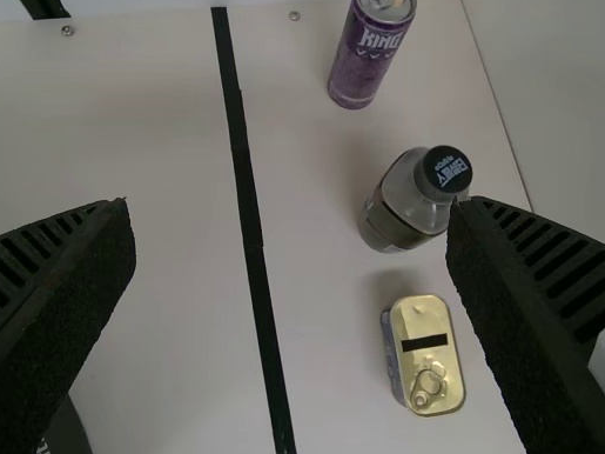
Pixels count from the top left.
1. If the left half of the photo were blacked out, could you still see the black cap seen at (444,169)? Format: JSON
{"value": "yes"}
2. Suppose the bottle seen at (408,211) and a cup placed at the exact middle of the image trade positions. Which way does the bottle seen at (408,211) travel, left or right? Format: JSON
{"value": "left"}
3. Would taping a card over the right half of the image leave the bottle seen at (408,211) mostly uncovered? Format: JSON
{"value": "no"}
